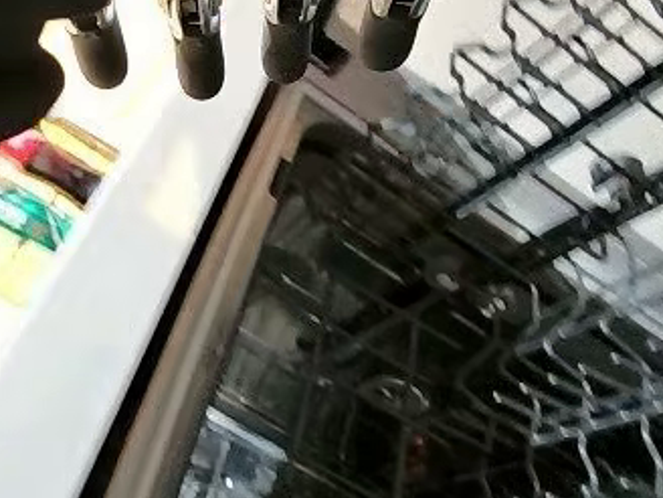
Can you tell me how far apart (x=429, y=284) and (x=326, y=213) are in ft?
0.302

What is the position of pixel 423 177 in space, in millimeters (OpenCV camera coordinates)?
(57, -47, 435)

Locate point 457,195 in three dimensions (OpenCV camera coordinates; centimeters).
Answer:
(7.9, -3.5, 43.9)

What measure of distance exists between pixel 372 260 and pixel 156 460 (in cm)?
28.1

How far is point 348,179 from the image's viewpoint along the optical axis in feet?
1.468

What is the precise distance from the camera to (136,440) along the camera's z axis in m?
0.229

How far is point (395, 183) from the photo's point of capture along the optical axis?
1.451ft

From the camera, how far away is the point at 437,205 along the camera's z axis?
447 mm

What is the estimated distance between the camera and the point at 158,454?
232mm

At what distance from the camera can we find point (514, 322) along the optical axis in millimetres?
483

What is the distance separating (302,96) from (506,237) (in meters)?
0.167

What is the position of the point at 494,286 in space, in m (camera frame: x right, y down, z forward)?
(0.110, 0.026, 0.482)

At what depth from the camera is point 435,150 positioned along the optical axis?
424mm

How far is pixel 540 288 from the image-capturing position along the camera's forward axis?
0.481 meters

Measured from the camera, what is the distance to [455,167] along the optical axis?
0.427 meters
